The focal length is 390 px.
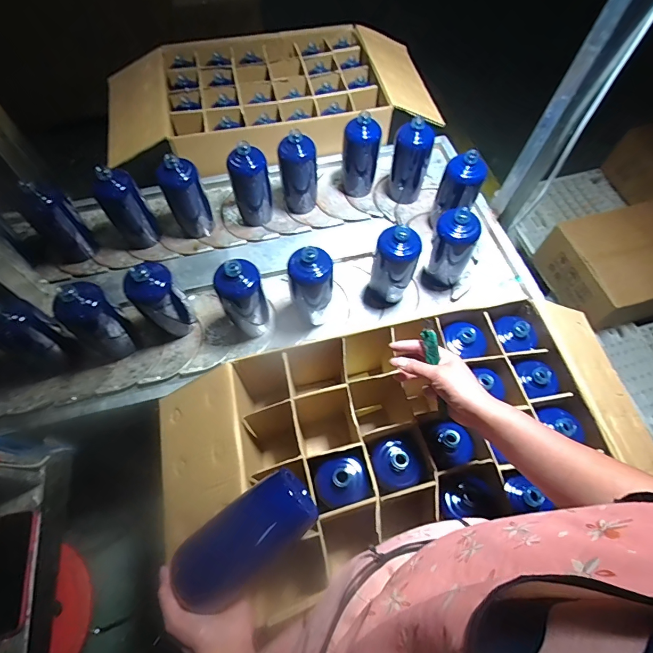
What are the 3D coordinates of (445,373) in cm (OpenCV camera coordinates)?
(15.3, 6.0, 49.6)

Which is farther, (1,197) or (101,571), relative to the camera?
(101,571)

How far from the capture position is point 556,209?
1.667 metres

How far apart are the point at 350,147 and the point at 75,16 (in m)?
1.589

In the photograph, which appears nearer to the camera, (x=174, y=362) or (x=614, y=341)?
(x=174, y=362)

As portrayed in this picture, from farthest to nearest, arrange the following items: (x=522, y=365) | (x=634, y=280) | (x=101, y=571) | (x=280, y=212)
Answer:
(x=634, y=280) → (x=101, y=571) → (x=280, y=212) → (x=522, y=365)

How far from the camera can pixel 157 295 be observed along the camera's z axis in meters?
0.663

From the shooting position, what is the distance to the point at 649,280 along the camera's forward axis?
1333 millimetres

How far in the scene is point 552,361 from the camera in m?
0.658

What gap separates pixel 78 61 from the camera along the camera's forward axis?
170.9cm

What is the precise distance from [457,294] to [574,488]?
47.9 cm

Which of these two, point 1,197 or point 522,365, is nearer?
point 522,365

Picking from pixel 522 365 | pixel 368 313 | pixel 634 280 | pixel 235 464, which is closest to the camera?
pixel 235 464

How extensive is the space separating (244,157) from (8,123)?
508mm

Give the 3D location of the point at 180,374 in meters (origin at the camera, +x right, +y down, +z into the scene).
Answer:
(-0.274, 0.090, 0.723)

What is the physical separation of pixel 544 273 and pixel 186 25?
1.802 meters

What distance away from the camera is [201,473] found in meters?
0.600

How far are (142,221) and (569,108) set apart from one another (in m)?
0.844

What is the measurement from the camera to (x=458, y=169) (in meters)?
0.773

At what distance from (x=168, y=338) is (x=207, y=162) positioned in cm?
44.8

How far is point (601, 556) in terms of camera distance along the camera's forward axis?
223mm

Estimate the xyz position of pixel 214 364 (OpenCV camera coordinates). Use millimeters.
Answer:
(-214, 73, 739)

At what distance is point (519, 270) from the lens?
84.3 cm
